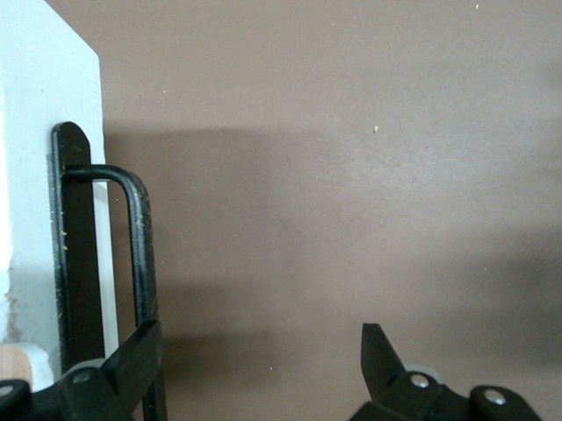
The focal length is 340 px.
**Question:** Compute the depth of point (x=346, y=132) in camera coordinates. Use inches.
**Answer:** 12.3

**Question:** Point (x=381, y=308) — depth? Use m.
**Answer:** 0.309

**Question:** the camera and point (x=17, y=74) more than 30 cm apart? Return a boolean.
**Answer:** false

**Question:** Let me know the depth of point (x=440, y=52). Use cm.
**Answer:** 31.8

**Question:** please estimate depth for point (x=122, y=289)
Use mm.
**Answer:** 303

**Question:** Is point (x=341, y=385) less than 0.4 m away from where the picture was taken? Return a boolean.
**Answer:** true

